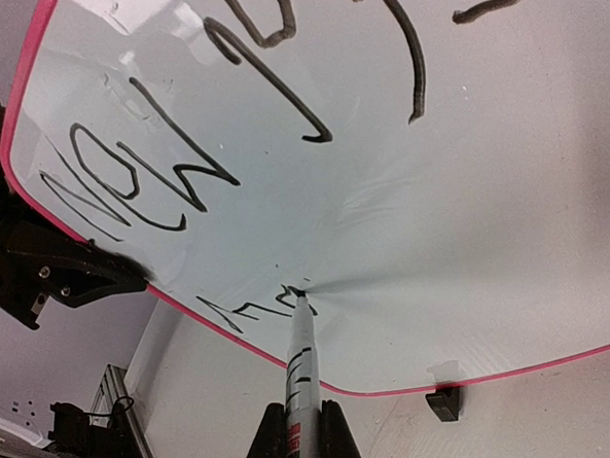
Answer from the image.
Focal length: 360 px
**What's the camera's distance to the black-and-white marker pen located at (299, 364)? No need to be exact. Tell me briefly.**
The camera is 0.10 m from the black-and-white marker pen located at (299, 364).

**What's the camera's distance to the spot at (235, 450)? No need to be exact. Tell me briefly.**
The camera is 0.34 m from the spot at (235, 450).

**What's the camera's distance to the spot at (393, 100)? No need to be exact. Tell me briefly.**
The camera is 0.08 m from the spot at (393, 100).

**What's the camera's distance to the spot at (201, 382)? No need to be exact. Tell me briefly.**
The camera is 0.43 m from the spot at (201, 382).

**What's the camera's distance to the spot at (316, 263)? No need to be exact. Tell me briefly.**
The camera is 0.13 m from the spot at (316, 263).

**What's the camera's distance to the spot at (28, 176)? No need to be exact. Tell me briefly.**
The camera is 0.12 m from the spot at (28, 176).

